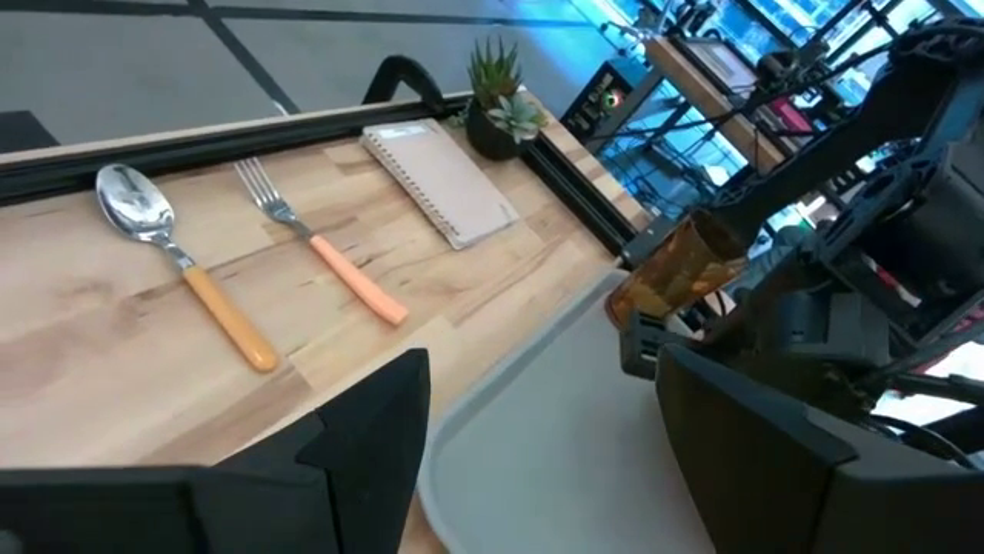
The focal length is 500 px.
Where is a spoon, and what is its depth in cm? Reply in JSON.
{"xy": [134, 205], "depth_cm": 36.8}
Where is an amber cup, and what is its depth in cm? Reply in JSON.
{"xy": [698, 260], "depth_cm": 54.5}
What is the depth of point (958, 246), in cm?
26.2
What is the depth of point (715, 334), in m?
0.390
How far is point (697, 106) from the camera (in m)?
1.840
